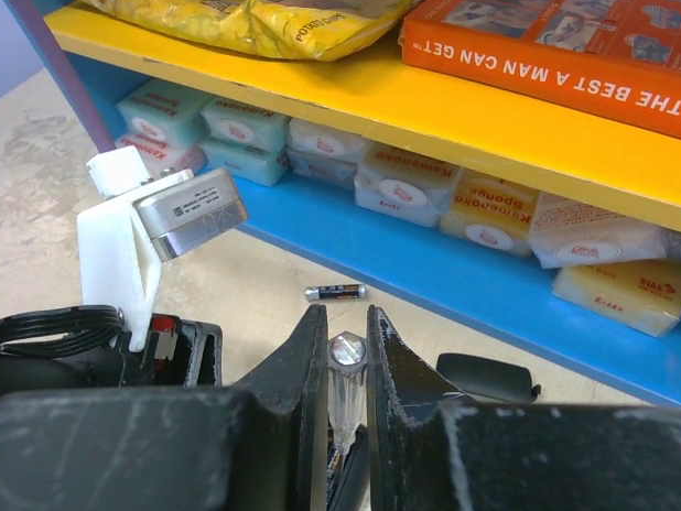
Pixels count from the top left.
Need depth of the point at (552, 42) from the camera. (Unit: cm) 19.2 centimeters
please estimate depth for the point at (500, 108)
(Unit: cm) 20.3 centimeters
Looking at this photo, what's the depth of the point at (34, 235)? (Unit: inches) 14.8 inches
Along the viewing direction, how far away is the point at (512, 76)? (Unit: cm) 20.3 centimeters
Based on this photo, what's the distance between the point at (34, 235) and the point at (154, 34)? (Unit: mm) 215 millimeters
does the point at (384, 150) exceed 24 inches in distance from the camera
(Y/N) N
